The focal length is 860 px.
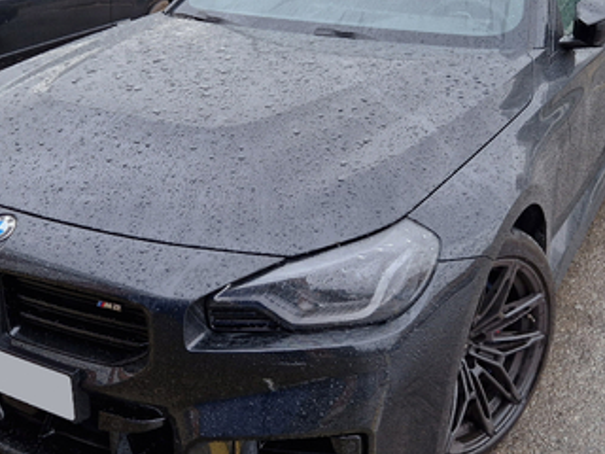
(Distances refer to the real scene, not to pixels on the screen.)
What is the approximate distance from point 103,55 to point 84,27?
129 inches

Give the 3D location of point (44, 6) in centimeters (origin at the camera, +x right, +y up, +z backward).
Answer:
(-176, 150, -576)

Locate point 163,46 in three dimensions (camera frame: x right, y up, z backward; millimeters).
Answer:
(-501, 651, -3052)

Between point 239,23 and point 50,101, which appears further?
point 239,23

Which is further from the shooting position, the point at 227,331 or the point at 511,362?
the point at 511,362

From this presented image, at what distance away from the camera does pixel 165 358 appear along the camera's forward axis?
6.17 ft

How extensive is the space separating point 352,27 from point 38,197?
1432 millimetres

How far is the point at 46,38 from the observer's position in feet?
19.1

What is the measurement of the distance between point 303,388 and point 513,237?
795mm

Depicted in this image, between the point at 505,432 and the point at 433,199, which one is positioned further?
the point at 505,432

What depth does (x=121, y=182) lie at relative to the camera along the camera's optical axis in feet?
6.92

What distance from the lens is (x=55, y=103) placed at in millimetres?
2556

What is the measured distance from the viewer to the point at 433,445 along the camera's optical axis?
83.1 inches

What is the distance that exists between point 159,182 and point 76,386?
52 centimetres

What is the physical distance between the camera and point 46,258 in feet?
6.39

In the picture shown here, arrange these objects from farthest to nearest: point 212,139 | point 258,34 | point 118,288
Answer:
point 258,34 → point 212,139 → point 118,288

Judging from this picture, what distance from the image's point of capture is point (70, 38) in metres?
6.03

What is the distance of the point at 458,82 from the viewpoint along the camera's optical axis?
262 centimetres

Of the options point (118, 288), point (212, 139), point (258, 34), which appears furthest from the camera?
point (258, 34)

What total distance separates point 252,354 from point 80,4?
15.6ft

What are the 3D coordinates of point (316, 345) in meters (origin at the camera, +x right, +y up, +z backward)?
(0.03, -0.26, -1.88)

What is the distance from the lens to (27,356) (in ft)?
6.64

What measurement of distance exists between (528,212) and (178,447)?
1226 mm
